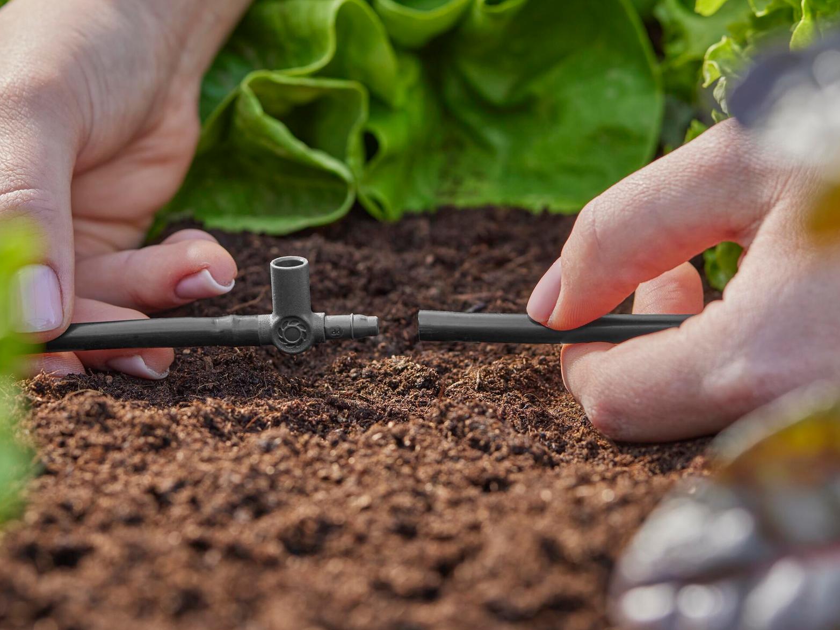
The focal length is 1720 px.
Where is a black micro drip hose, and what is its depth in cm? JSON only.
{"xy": [538, 333], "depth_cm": 35.6}
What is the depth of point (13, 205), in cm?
37.2
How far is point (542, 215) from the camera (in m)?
0.48
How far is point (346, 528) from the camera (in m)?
0.30
